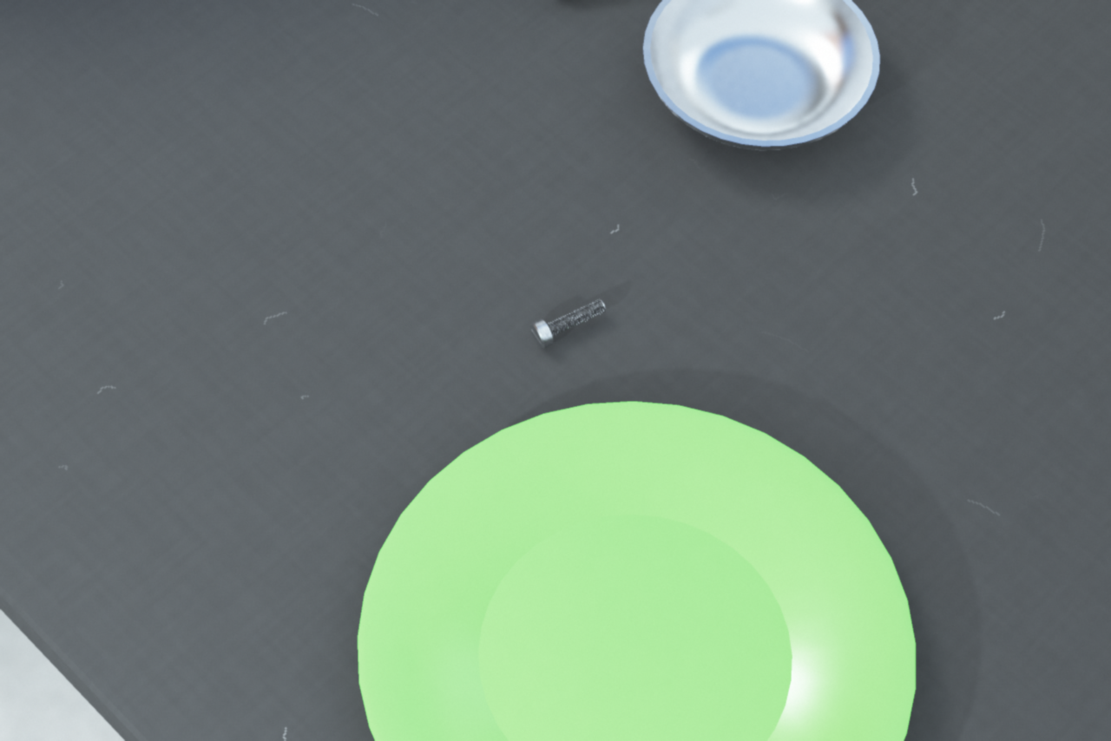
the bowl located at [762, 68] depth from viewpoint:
917 millimetres
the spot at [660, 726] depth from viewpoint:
756 millimetres
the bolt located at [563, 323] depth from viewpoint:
842 millimetres
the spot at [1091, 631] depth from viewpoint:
782 millimetres
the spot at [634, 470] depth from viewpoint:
804 millimetres
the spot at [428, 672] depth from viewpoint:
758 millimetres
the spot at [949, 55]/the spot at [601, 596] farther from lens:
the spot at [949, 55]
